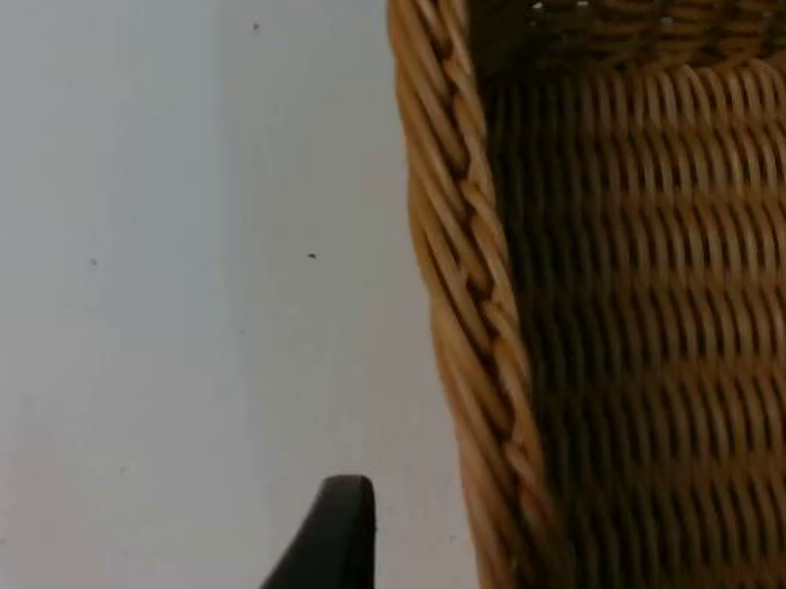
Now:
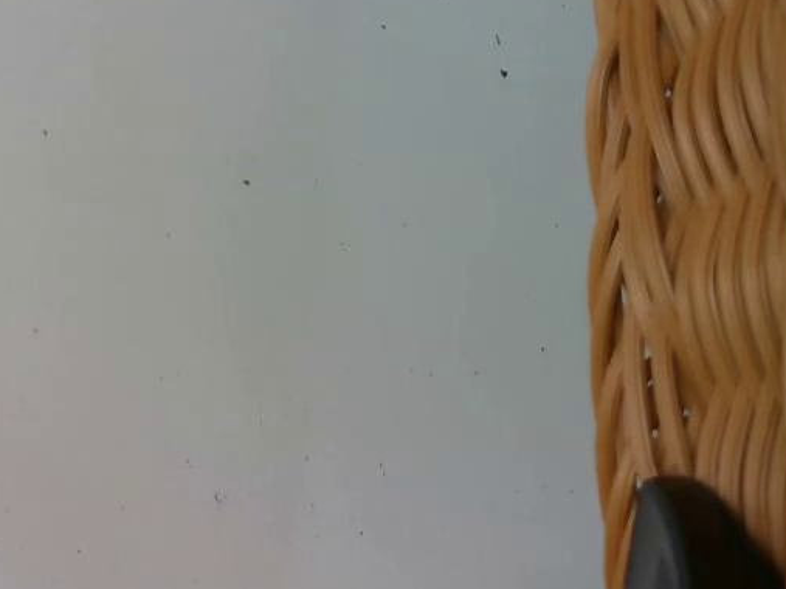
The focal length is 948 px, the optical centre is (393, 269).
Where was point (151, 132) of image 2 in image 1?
[216, 229]
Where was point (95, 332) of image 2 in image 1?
[209, 451]
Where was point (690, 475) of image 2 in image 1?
moved
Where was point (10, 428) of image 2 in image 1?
[143, 576]
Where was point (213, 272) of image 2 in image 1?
[317, 355]
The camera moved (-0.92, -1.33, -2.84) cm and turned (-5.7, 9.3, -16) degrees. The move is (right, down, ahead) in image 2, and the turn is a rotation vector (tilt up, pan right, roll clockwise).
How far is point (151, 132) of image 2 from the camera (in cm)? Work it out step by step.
Match in image 1: (216, 229)
Lens distortion: small
Corrected for the turn = (216, 229) rotated by (5.7, -9.3, 16) degrees = (82, 59)
Shift in y = 59 - 132 = -73 px
Pixels from centre = 59 - 269 = -210 px
Depth = (focal length · move down - pixels from centre · move ahead) / shift = (948 · (-1.33) - (-210) · (-2.84)) / (-73) = (-1260.84 - 596.4) / (-73) = -1857.24 / (-73) = 25.4 cm
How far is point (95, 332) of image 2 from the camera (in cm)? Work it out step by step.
Match in image 1: (209, 451)
Lens distortion: small
Corrected for the turn = (209, 451) rotated by (5.7, -9.3, 16) degrees = (15, 281)
Shift in x = 15 - 95 = -80 px
Pixels from centre = 15 - 393 = -378 px
Depth = (focal length · move right - pixels from centre · move ahead) / shift = (948 · (-0.92) - (-378) · (-2.84)) / (-80) = (-872.16 - 1073.52) / (-80) = -1945.68 / (-80) = 24.3 cm
